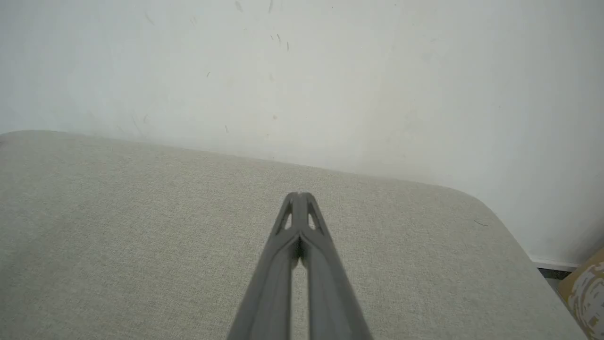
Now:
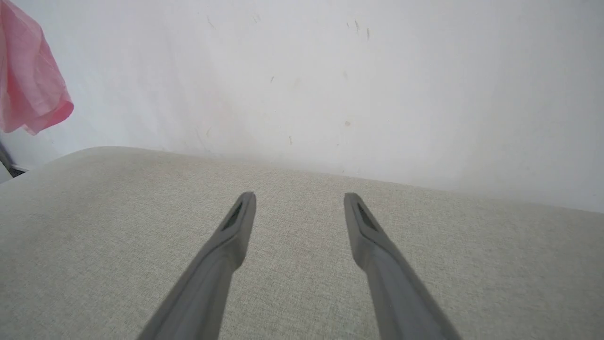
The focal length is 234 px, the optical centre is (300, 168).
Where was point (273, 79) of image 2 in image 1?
[209, 74]
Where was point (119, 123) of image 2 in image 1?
[42, 106]
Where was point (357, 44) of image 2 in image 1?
[281, 53]
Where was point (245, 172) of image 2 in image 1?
[183, 157]
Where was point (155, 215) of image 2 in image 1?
[102, 192]
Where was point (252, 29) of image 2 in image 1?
[189, 28]
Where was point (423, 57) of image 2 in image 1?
[330, 69]
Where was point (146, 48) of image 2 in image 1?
[78, 32]
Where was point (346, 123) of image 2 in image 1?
[274, 116]
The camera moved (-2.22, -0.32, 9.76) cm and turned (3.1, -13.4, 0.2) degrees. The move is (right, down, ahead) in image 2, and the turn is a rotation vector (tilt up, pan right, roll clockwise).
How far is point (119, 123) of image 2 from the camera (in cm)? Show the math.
In image 1: (42, 106)
Lens distortion: too large to triangulate
Depth by eye ≈ 69.2 cm
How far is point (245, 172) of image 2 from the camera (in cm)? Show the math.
In image 1: (183, 157)
Lens distortion: small
With the camera's turn undone = (183, 157) rotated by (-3.1, 13.4, -0.2) degrees = (245, 170)
Shift in y = 170 - 172 = -2 px, too small to triangulate
Depth by eye ≈ 39.2 cm
